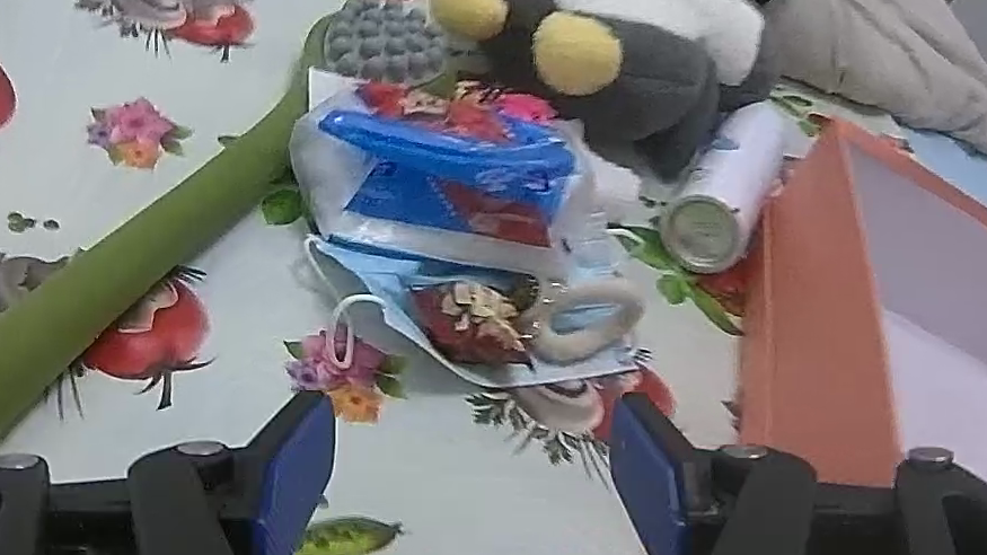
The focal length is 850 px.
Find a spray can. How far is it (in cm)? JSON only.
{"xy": [723, 194], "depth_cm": 54.7}
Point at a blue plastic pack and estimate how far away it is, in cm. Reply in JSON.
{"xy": [442, 170], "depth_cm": 42.7}
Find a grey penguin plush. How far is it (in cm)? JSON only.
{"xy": [622, 58], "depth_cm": 52.4}
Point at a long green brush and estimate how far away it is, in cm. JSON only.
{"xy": [115, 283], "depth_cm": 35.0}
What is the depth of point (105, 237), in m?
0.36
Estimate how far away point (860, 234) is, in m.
0.44
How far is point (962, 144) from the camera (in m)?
1.01
